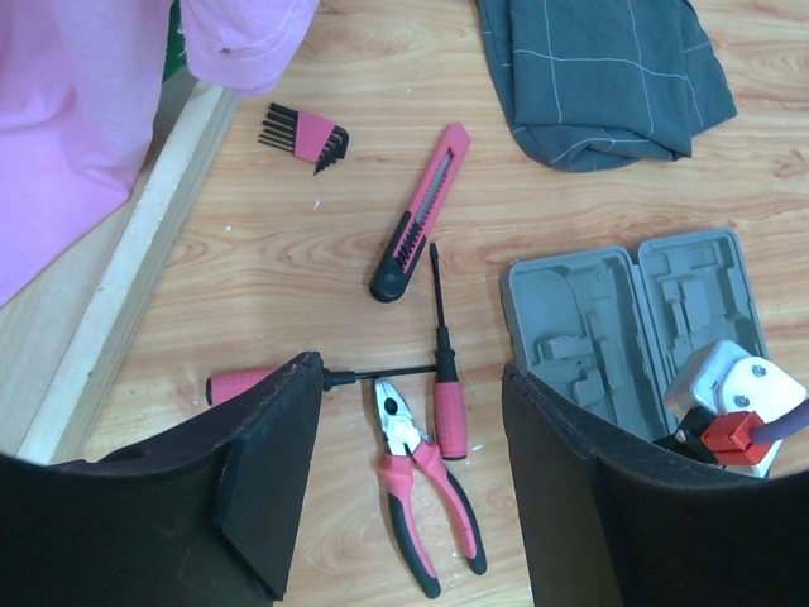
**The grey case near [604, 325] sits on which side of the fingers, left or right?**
With the gripper as reference, the grey case near [604, 325] sits to the right.

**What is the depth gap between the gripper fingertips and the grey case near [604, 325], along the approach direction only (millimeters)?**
Moving straight along its axis, the tool tip reaches the level of the grey case near [604, 325] after 181 millimeters.

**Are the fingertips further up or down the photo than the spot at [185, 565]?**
In the photo, the fingertips appear further up.

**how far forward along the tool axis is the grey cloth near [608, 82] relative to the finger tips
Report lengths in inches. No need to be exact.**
Counting only the direction the gripper points, the grey cloth near [608, 82] is ahead of the jaw tips by 14 inches.

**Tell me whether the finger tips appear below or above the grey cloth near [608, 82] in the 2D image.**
In the 2D image, the finger tips are below the grey cloth near [608, 82].

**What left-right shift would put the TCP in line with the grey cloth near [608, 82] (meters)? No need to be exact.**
The horizontal offset in the image from the tool tip to the grey cloth near [608, 82] is 0.16 meters to the right.

